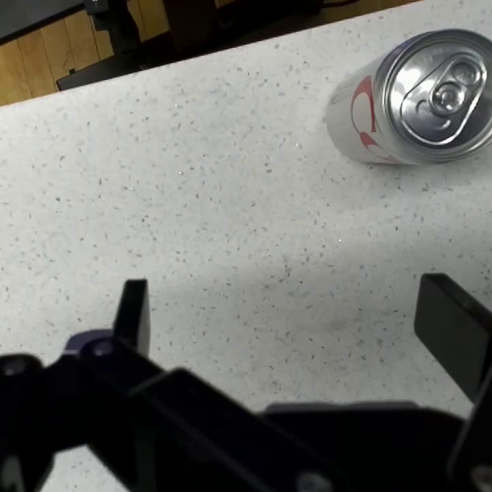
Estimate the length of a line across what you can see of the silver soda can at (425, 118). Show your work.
Actual span ≈ 5.3 cm
Opposite edges: (401, 44), (440, 162)
Span in the image = √((440 − 401)² + (162 − 44)²) = 124 px
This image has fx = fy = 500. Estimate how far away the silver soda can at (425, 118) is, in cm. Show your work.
Depth = focal length × actual span / span in the image = 500 × 5.3 / 124 = 21.4 cm
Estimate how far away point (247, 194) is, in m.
0.32
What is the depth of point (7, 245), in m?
0.33
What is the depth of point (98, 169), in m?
0.32
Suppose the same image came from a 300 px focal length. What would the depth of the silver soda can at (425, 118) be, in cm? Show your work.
Depth = focal length × actual span / span in the image = 300 × 5.3 / 124 = 12.8 cm
